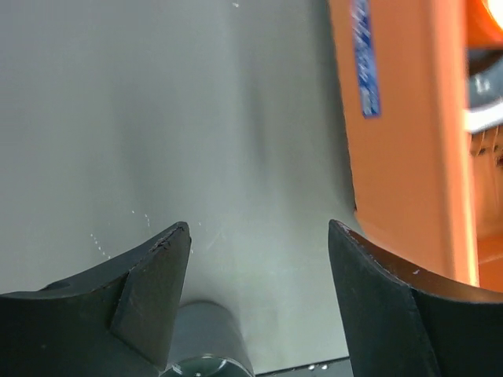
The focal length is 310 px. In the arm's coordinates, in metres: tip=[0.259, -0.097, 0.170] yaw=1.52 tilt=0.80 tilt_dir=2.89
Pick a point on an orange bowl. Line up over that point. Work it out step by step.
Orange bowl: pixel (484, 13)
Going straight down, the gripper lands at: (226, 195)
Offset right in the image ≈ 0.151 m
Offset up in the image ≈ 0.126 m
Image right, in the arm's axes = (cos(yaw), sin(yaw)) = (cos(1.52), sin(1.52)) = (0.051, 0.999)
Image up, in the arm's axes = (-sin(yaw), cos(yaw)) = (-0.999, 0.051)
Move = offset right × image right + offset up × image up = 0.151 × (0.051, 0.999) + 0.126 × (-0.999, 0.051) = (-0.118, 0.157) m
New position = tip + move = (0.259, -0.097) + (-0.118, 0.157) = (0.141, 0.060) m
Length of the move = √((-0.118)² + 0.157²) = 0.196 m
Already lined up (within 0.02 m)? 0.196 ≥ 0.02, so no
